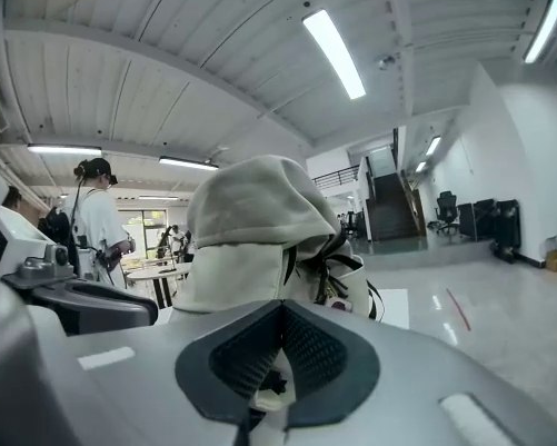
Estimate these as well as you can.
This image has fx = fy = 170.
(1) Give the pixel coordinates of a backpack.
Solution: [252, 226]
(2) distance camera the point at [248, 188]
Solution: 0.23 m
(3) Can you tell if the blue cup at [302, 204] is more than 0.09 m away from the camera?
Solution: not in frame
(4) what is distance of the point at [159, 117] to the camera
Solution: 1.88 m
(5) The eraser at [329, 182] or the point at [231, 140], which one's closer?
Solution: not in frame
